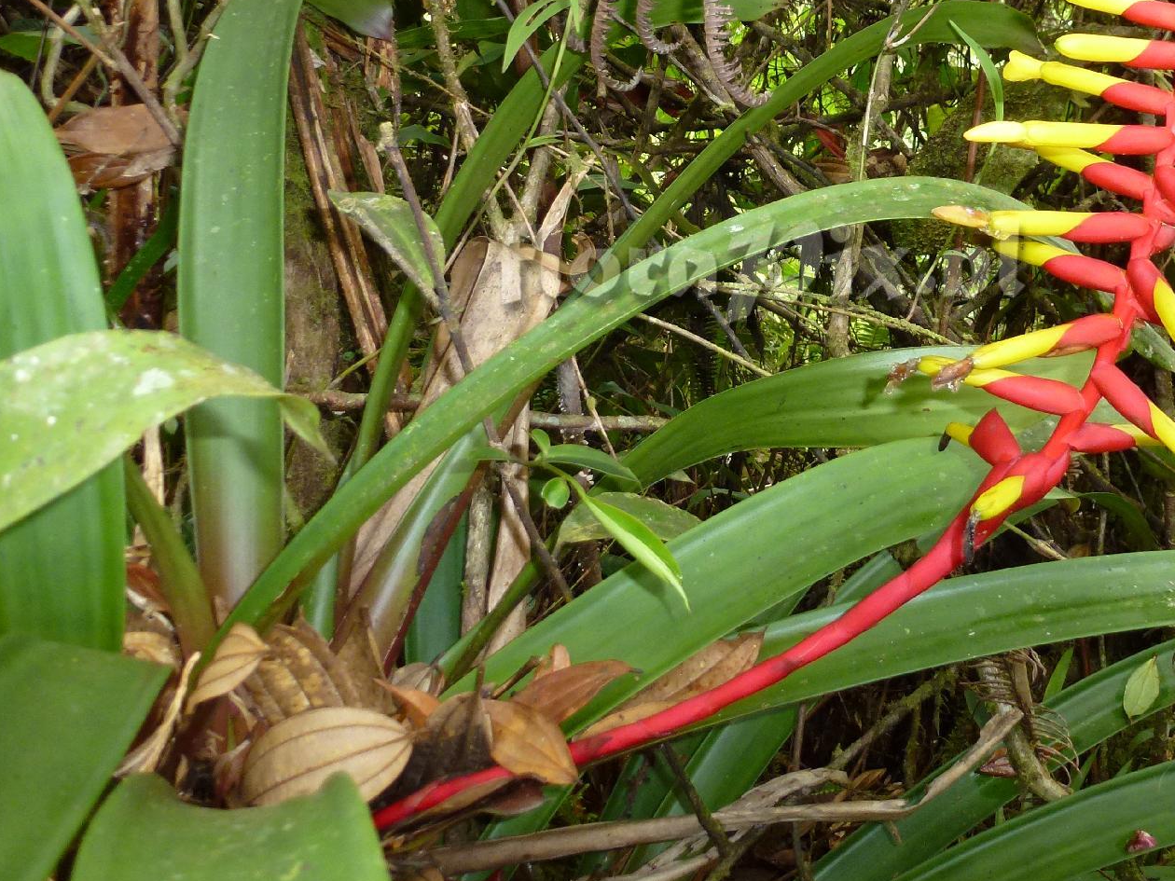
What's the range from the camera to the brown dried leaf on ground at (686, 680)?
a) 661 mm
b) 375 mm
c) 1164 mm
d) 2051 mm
a) 661 mm
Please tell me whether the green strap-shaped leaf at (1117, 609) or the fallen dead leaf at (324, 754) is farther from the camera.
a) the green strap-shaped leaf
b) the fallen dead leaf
a) the green strap-shaped leaf
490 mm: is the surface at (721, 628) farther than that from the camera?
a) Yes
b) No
a) Yes
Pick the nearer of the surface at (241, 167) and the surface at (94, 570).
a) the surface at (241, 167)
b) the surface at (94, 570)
b) the surface at (94, 570)
